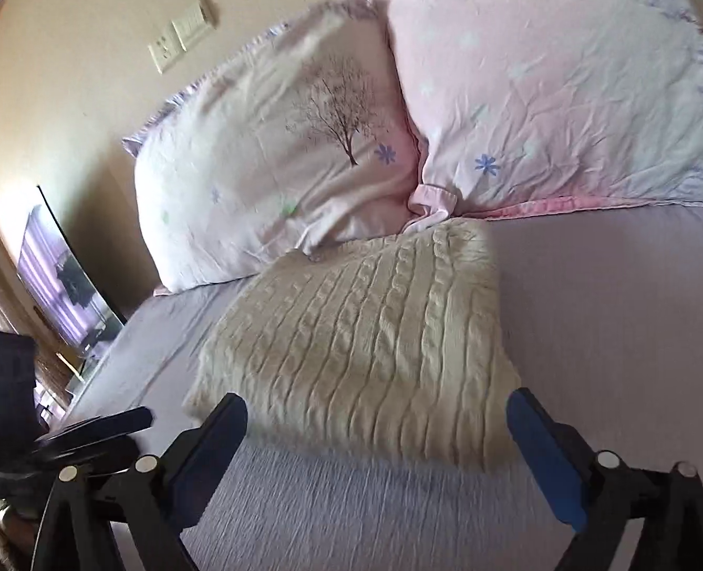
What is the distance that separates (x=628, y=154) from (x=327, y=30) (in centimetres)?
36.3

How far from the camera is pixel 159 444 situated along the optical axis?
262mm

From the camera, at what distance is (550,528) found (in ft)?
0.33

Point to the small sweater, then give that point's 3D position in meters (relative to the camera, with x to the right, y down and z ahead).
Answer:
(363, 339), at (0.007, 0.032, 0.193)

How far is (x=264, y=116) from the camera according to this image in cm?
35.5

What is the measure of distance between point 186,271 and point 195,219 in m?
0.11

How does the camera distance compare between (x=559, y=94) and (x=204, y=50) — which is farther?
(x=204, y=50)

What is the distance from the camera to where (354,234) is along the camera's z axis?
1.255 feet

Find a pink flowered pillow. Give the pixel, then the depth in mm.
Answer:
(562,92), 210 mm

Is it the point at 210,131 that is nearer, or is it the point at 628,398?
the point at 628,398

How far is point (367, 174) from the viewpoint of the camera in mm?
367

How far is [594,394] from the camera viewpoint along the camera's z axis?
0.14m

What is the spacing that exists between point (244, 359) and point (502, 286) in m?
0.21

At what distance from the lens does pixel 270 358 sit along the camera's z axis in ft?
0.67

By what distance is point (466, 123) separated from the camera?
280mm

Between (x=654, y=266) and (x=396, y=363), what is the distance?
0.24 m

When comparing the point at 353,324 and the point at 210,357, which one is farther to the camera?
the point at 210,357

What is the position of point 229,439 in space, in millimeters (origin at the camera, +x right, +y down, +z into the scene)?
(-44, 53, 98)

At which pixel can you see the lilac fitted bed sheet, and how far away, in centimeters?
[615, 381], 14.3 centimeters

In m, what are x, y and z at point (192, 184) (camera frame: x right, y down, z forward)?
(-0.235, -0.150, 0.421)
